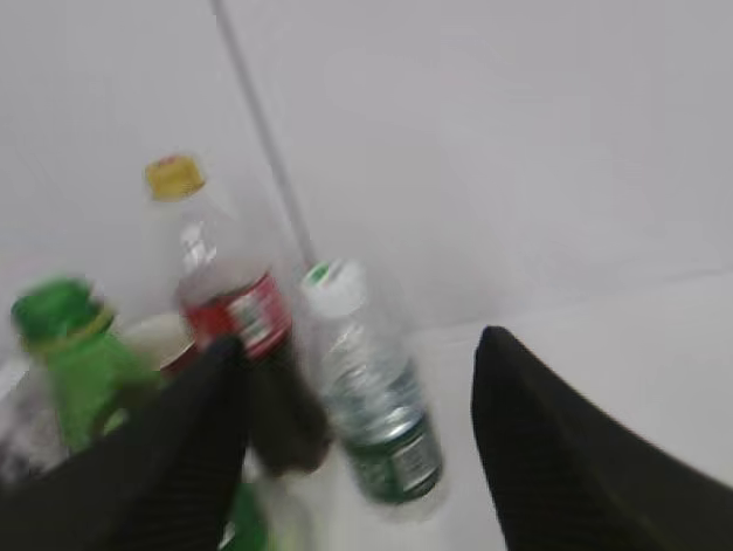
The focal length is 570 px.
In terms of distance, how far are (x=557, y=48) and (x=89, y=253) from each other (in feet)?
1.462

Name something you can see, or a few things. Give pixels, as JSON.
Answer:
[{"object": "water bottle", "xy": [372, 388]}]

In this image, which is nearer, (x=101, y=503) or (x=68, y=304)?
(x=101, y=503)

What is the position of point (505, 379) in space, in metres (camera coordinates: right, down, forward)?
(0.024, 0.018, 0.098)

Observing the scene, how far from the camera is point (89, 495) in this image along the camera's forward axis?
0.221 ft

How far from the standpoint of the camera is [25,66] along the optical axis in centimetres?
45.1

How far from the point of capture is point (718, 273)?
43.7 centimetres

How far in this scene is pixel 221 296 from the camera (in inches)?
13.00

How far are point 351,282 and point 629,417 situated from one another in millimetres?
196

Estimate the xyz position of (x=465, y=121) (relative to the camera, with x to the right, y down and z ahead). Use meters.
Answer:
(0.071, -0.111, 0.409)

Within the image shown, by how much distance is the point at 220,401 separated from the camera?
0.100 metres

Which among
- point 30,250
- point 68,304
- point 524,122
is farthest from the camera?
point 30,250

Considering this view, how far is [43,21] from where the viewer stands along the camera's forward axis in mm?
420

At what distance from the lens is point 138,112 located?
46.1 cm

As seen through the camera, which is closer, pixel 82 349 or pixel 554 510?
pixel 554 510

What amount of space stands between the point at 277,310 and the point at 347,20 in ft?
0.670

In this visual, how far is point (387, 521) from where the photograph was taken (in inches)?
13.27

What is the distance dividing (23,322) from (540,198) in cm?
35.0
